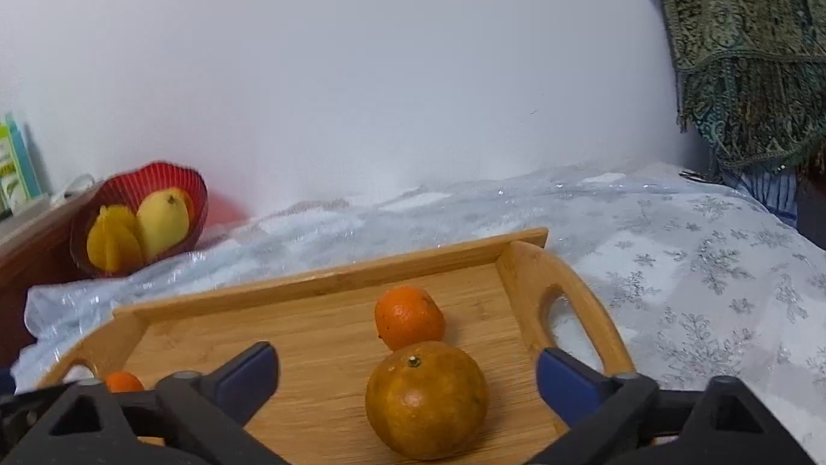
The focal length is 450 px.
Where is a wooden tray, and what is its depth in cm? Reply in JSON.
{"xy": [318, 290], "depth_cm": 32.6}
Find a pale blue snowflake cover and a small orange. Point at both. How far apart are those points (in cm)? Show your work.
Pale blue snowflake cover: pixel (715, 290), depth ~ 24.6 cm
Small orange: pixel (409, 317), depth ~ 22.9 cm
Gap in the image plane ~ 20.4 cm
Depth gap = 24.6 - 22.9 = 1.7 cm
Distance = sqrt(gap in the image plane**2 + depth gap**2) = sqrt(20.4**2 + 1.7**2) = 20.5 cm
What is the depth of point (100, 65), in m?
0.571
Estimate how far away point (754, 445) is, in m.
0.052
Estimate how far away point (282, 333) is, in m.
0.293
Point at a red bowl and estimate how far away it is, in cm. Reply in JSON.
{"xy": [140, 217], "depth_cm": 47.6}
